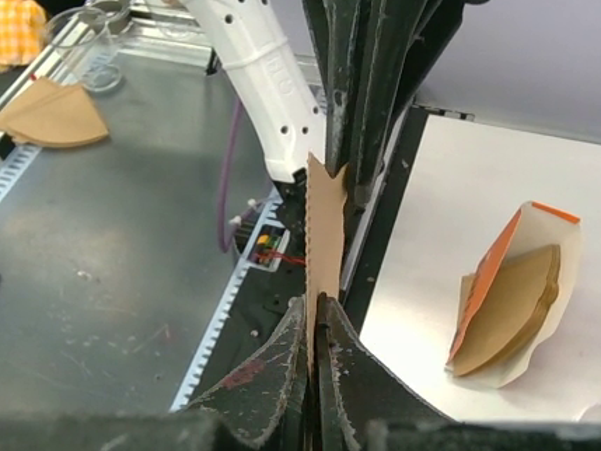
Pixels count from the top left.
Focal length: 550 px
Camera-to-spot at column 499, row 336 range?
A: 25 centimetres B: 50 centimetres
B: 50 centimetres
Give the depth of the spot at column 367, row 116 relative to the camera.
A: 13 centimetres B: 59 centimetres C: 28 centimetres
A: 13 centimetres
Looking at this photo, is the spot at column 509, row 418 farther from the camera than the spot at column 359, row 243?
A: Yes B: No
B: No
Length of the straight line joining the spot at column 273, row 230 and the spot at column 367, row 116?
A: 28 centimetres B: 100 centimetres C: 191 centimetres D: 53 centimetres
D: 53 centimetres
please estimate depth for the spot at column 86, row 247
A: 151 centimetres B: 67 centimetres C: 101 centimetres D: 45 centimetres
B: 67 centimetres
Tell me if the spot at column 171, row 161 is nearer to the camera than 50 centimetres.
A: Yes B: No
B: No
